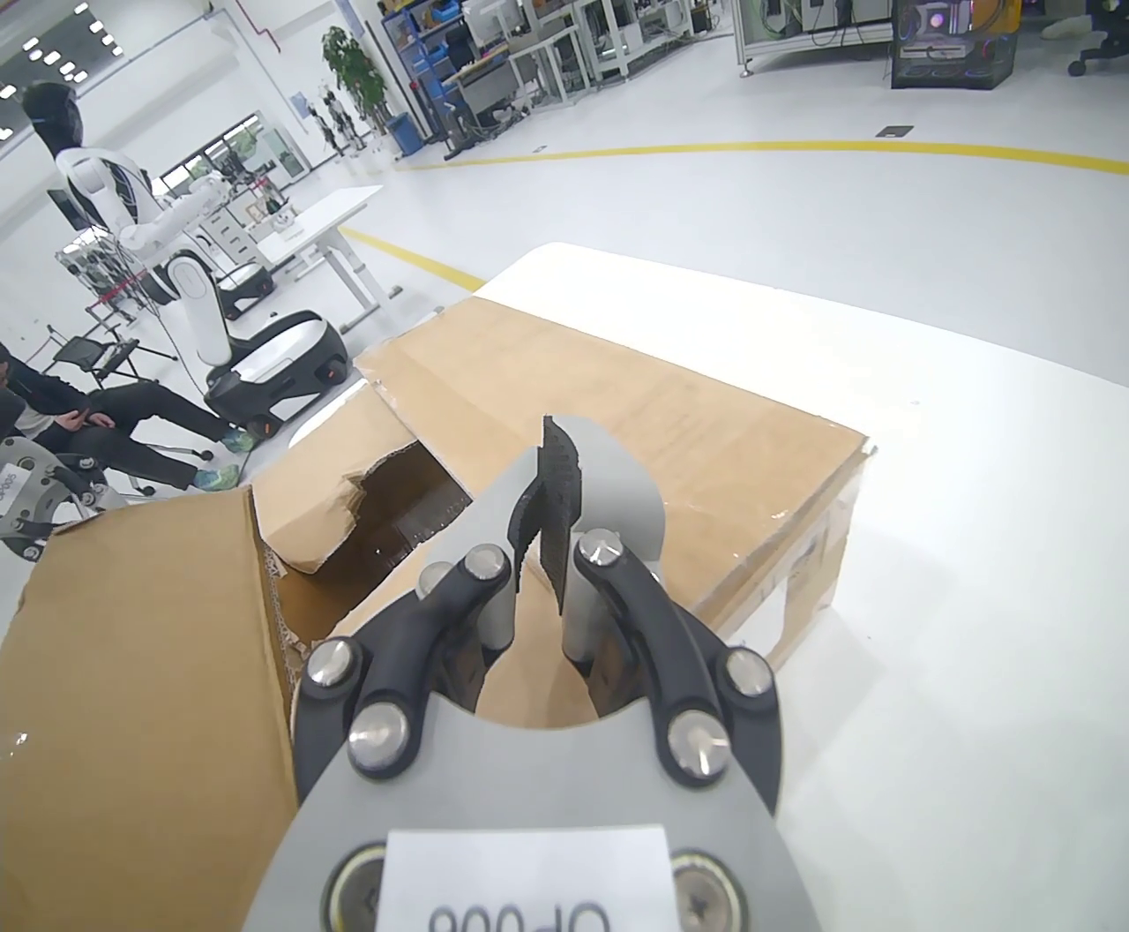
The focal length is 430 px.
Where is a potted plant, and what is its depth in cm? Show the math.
Location: (355, 72)
Opposite edges: (325, 34), (389, 118)
Apparent size = sqrt((389 - 325)^2 + (118 - 34)^2) = 106 px
True size: about 117.4 cm
Distance = focal length * true size / apparent size = 430 * 117.4 / 106 = 476.2 cm
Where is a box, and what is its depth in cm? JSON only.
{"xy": [159, 639], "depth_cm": 19.8}
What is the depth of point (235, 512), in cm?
28.2
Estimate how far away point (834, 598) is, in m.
0.255
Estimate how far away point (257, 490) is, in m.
0.298
